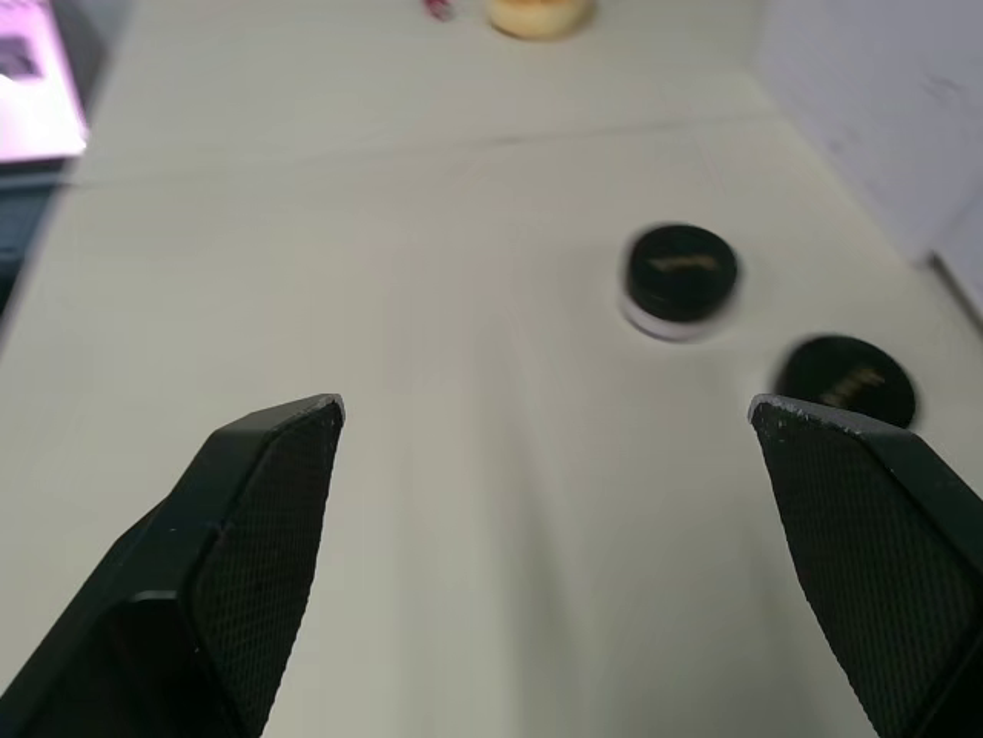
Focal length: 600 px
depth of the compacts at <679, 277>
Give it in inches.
Roughly 10.5 inches.
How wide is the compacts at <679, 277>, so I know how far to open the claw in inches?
I'd say 1.9 inches.
